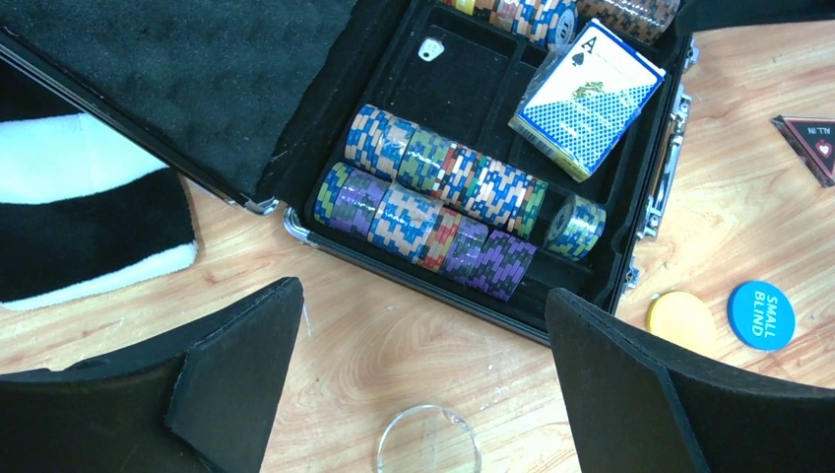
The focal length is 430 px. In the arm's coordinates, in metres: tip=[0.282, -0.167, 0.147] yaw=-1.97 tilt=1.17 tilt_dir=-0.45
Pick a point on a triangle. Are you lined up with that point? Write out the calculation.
Triangle: at (807, 133)
Where the gripper would land if lowered straight down: (401, 327)
Gap right in the image ~ 0.331 m
Gap up in the image ~ 0.166 m
Image right, in the arm's axes = (cos(yaw), sin(yaw)) = (cos(-1.97), sin(-1.97)) = (-0.389, -0.921)
Image up, in the arm's axes = (-sin(yaw), cos(yaw)) = (0.921, -0.389)
Move = gap right * image right + gap up * image up = 0.331 * (-0.389, -0.921) + 0.166 * (0.921, -0.389) = (0.024, -0.369) m
New position = tip + move = (0.282, -0.167) + (0.024, -0.369) = (0.306, -0.536) m
Length of the move = sqrt(0.024**2 + (-0.369)**2) = 0.370 m
Lined up (within 0.02 m)? 0.370 >= 0.02, so no
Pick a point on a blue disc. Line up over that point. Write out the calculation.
Blue disc: at (760, 312)
Where the gripper would land if lowered straight down: (401, 327)
Gap right in the image ~ 0.262 m
Gap up in the image ~ 0.017 m
Image right, in the arm's axes = (cos(yaw), sin(yaw)) = (cos(-1.97), sin(-1.97)) = (-0.389, -0.921)
Image up, in the arm's axes = (-sin(yaw), cos(yaw)) = (0.921, -0.389)
Move = gap right * image right + gap up * image up = 0.262 * (-0.389, -0.921) + 0.017 * (0.921, -0.389) = (-0.086, -0.248) m
New position = tip + move = (0.282, -0.167) + (-0.086, -0.248) = (0.196, -0.415) m
Length of the move = sqrt((-0.086)**2 + (-0.248)**2) = 0.262 m
Lined up before moving (within 0.02 m)? 0.262 >= 0.02, so no
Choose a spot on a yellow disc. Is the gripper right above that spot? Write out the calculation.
Yellow disc: at (679, 317)
Where the gripper would land if lowered straight down: (401, 327)
Gap right in the image ~ 0.198 m
Gap up in the image ~ 0.012 m
Image right, in the arm's axes = (cos(yaw), sin(yaw)) = (cos(-1.97), sin(-1.97)) = (-0.389, -0.921)
Image up, in the arm's axes = (-sin(yaw), cos(yaw)) = (0.921, -0.389)
Move = gap right * image right + gap up * image up = 0.198 * (-0.389, -0.921) + 0.012 * (0.921, -0.389) = (-0.066, -0.187) m
New position = tip + move = (0.282, -0.167) + (-0.066, -0.187) = (0.216, -0.354) m
Length of the move = sqrt((-0.066)**2 + (-0.187)**2) = 0.198 m
Lined up (within 0.02 m)? 0.198 >= 0.02, so no
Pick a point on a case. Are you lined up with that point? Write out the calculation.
Case: at (233, 83)
Where the gripper would land if lowered straight down: (401, 327)
Gap right in the image ~ -0.097 m
Gap up in the image ~ 0.115 m
Image right, in the arm's axes = (cos(yaw), sin(yaw)) = (cos(-1.97), sin(-1.97)) = (-0.389, -0.921)
Image up, in the arm's axes = (-sin(yaw), cos(yaw)) = (0.921, -0.389)
Move = gap right * image right + gap up * image up = -0.097 * (-0.389, -0.921) + 0.115 * (0.921, -0.389) = (0.144, 0.045) m
New position = tip + move = (0.282, -0.167) + (0.144, 0.045) = (0.426, -0.122) m
Length of the move = sqrt(0.144**2 + 0.045**2) = 0.151 m
Lined up (within 0.02 m)? 0.151 >= 0.02, so no
